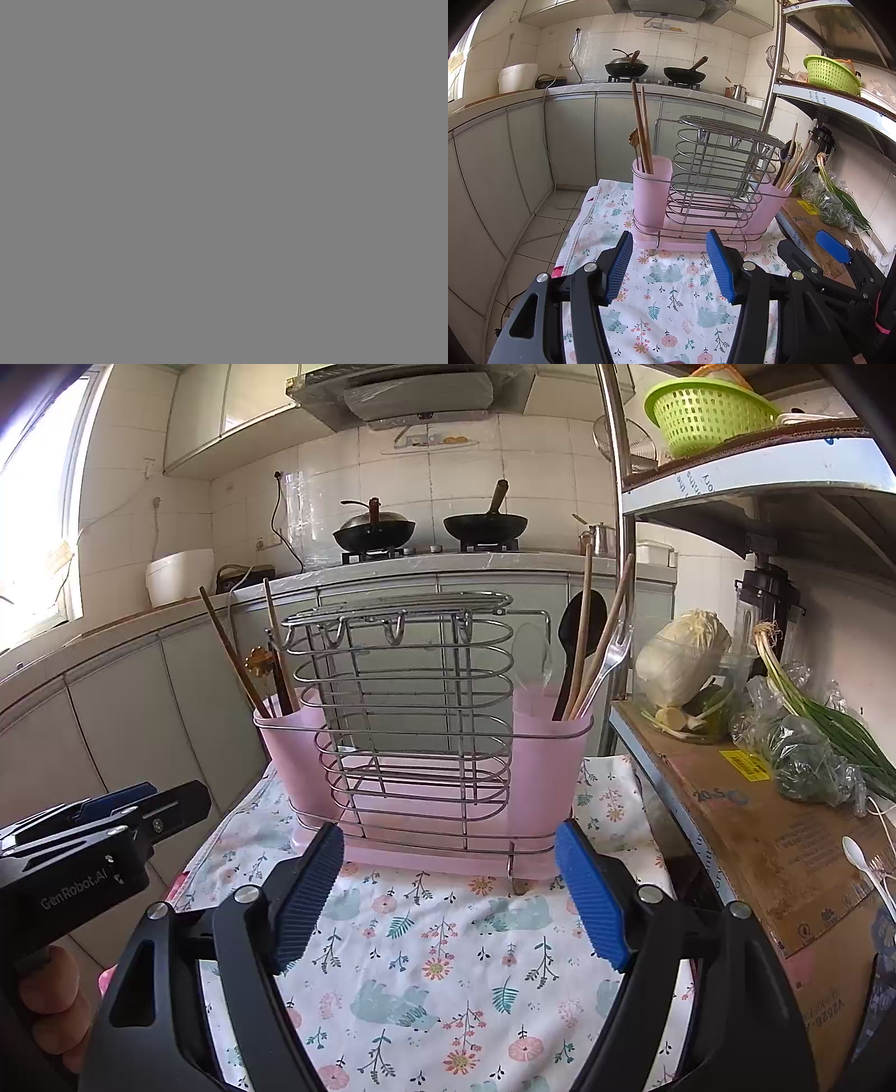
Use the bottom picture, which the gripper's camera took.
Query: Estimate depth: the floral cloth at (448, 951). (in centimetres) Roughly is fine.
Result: 23 cm
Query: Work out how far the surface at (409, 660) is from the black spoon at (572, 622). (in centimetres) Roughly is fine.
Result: 89 cm
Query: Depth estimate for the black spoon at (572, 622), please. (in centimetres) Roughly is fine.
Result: 23 cm
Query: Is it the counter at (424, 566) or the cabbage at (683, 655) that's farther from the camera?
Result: The counter
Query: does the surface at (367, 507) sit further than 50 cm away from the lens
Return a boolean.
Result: True
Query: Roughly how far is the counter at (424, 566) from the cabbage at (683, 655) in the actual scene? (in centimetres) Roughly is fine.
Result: 77 cm
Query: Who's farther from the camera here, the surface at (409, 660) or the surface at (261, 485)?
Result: The surface at (261, 485)
